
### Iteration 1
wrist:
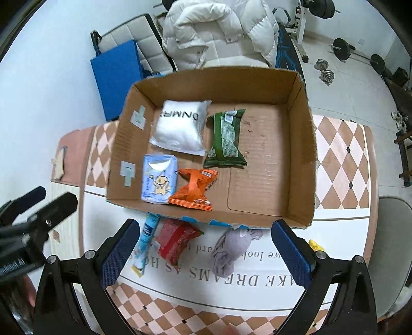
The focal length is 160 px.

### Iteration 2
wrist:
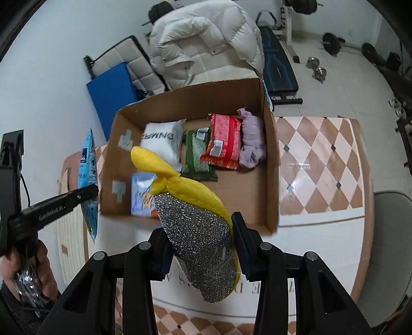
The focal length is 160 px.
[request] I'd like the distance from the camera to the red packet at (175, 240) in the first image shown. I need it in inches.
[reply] 10.9
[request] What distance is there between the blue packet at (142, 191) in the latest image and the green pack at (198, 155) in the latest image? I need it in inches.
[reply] 6.0
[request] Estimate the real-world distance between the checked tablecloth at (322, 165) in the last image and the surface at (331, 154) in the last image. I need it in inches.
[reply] 1.4
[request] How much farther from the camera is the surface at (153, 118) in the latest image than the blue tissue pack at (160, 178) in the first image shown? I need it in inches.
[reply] 2.2
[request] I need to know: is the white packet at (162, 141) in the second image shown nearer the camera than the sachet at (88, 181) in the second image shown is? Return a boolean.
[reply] false
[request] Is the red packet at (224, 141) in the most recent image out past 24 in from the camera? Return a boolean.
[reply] false
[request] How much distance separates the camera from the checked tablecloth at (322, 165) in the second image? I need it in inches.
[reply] 10.3
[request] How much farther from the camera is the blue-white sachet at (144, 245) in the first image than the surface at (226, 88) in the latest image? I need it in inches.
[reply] 2.0
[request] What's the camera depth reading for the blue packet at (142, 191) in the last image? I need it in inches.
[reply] 13.1
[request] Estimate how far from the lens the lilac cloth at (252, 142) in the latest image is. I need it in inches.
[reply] 10.5
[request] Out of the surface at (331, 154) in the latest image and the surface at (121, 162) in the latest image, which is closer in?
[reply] surface at (331, 154) in the latest image
